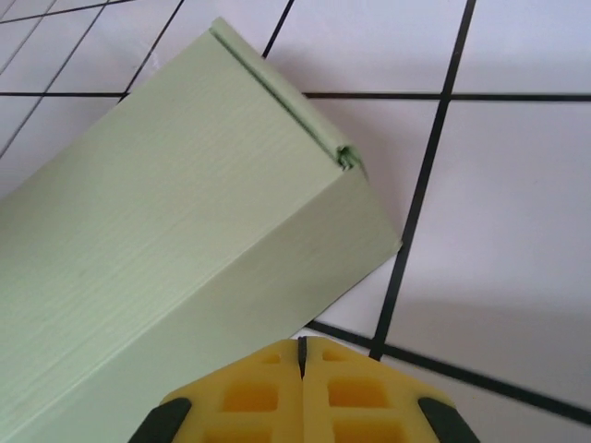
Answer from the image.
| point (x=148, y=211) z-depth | 11.9 cm |
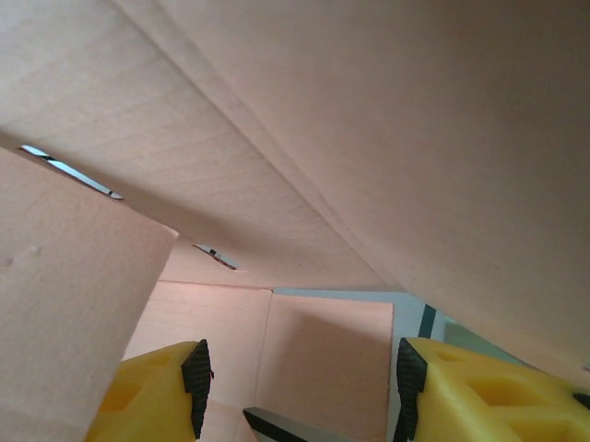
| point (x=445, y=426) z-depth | 6.5 cm |
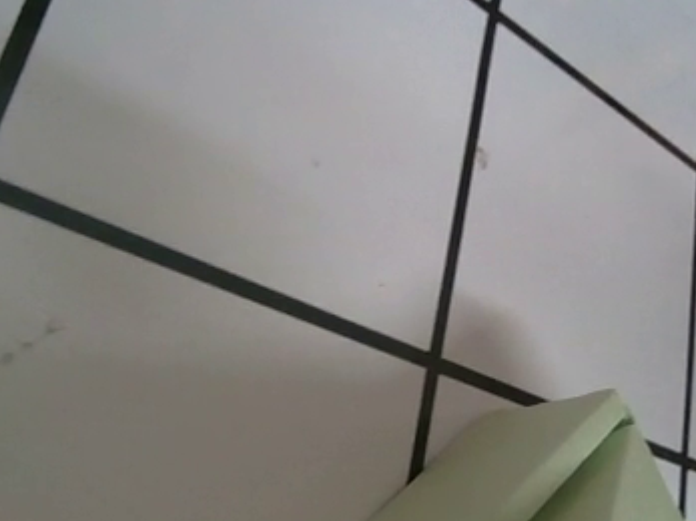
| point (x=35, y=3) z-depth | 14.6 cm |
